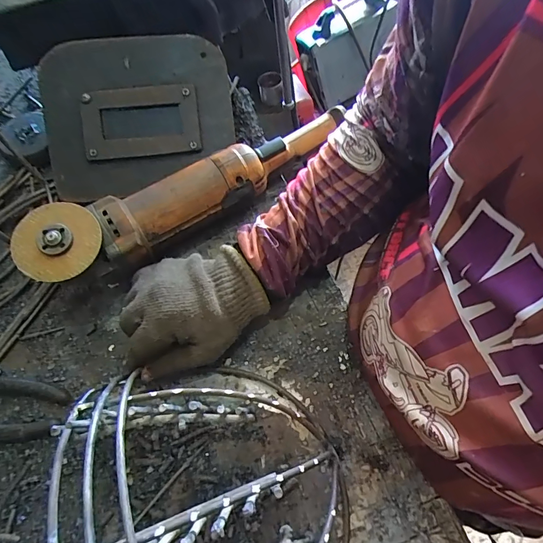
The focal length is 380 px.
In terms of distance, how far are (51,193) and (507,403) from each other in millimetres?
492

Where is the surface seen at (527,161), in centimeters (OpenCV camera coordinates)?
(11.7, -5.0, 17.3)

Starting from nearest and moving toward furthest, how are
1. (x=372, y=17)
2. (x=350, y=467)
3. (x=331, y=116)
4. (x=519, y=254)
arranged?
(x=519, y=254), (x=350, y=467), (x=331, y=116), (x=372, y=17)

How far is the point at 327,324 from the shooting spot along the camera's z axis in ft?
1.252

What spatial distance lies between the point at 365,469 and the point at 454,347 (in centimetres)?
15.1

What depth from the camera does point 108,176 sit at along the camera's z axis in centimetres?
45.2

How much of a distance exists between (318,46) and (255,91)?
0.281m

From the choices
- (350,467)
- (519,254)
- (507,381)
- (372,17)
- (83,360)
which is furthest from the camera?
(372,17)

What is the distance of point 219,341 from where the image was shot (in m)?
0.338

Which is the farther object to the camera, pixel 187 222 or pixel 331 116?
pixel 331 116

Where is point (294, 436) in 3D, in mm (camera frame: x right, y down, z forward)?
(21, 148, 337)

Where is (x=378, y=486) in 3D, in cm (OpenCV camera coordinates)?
(8.9, 17.8, 31.4)

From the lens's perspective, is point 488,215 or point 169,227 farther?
point 169,227

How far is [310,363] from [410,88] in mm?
246

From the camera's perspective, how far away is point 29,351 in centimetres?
38.4

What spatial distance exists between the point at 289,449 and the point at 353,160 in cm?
26.2

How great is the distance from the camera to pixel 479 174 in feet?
0.641

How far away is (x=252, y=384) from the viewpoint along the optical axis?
36.3 centimetres

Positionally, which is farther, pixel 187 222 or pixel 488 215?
pixel 187 222

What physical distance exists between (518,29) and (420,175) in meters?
0.180

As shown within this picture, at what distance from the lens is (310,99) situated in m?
1.341

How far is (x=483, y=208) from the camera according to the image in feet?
0.658

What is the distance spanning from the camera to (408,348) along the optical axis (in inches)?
10.33
